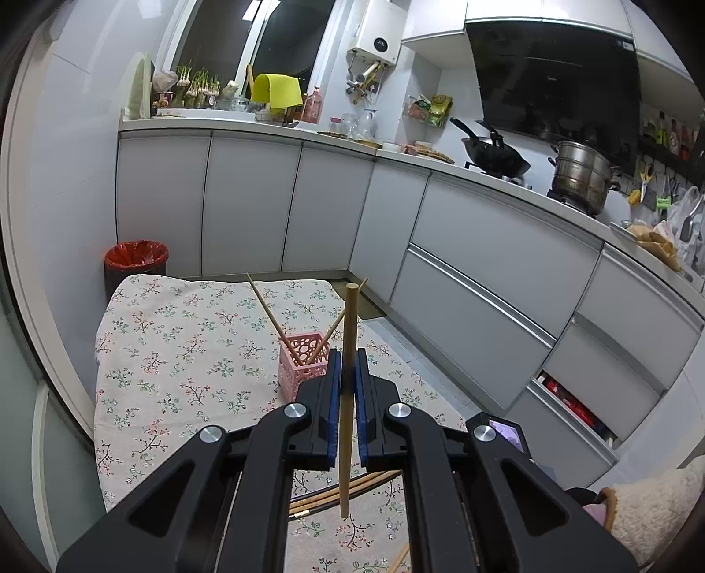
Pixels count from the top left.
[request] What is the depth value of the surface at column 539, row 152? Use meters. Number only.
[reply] 0.978
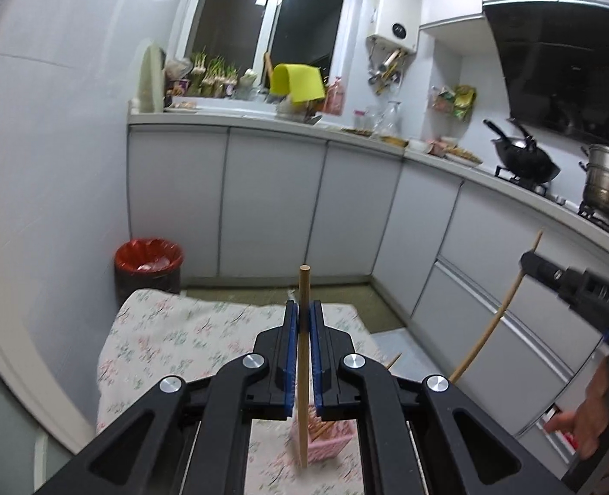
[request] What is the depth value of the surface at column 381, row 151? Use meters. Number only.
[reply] 1.106
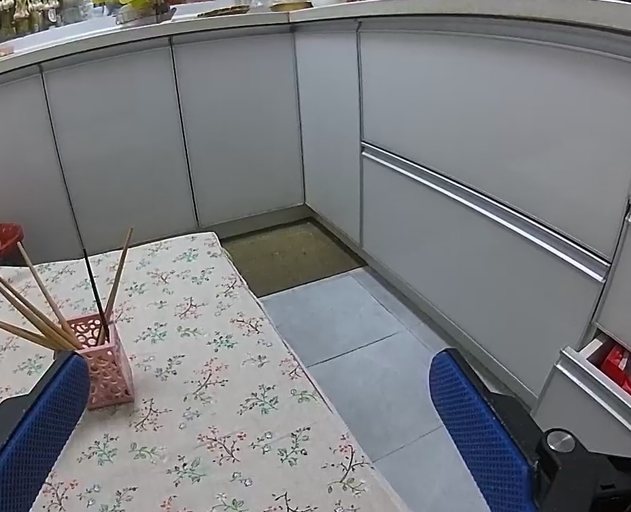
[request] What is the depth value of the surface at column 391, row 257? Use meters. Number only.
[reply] 1.104
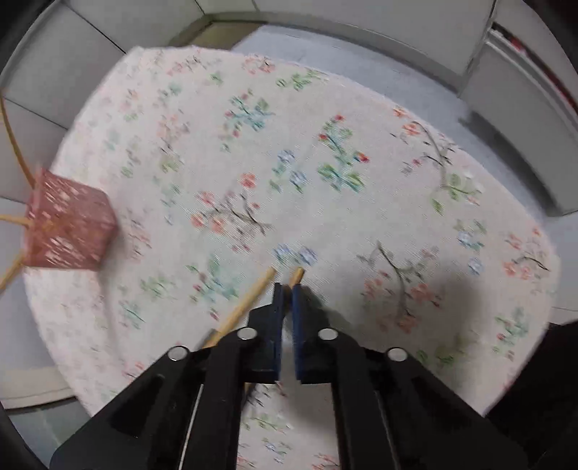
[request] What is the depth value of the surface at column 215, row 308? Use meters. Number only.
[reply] 0.134
